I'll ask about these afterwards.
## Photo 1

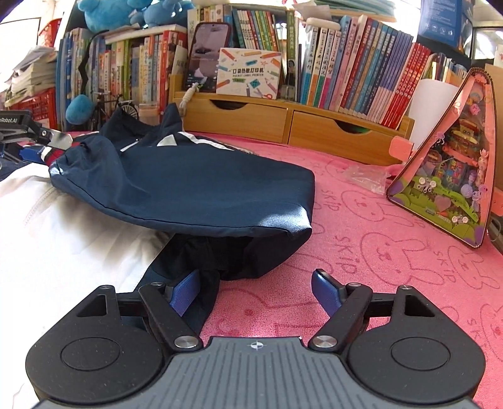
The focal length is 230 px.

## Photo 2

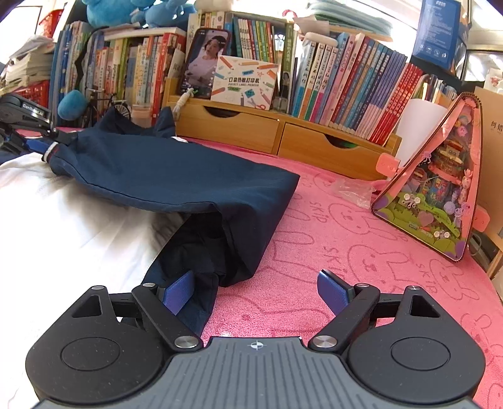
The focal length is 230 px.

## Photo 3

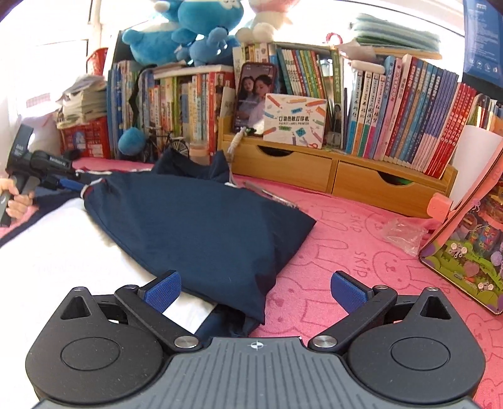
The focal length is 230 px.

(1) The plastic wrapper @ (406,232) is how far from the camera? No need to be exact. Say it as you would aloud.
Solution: thirty-three centimetres
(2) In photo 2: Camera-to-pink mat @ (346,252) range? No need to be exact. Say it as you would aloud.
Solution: twenty-four centimetres
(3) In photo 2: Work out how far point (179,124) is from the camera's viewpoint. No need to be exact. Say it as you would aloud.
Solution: forty-three centimetres
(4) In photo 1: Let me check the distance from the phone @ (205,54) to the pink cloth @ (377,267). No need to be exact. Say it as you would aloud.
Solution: forty-eight centimetres
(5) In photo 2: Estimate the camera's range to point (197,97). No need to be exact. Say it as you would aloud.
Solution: forty-two centimetres
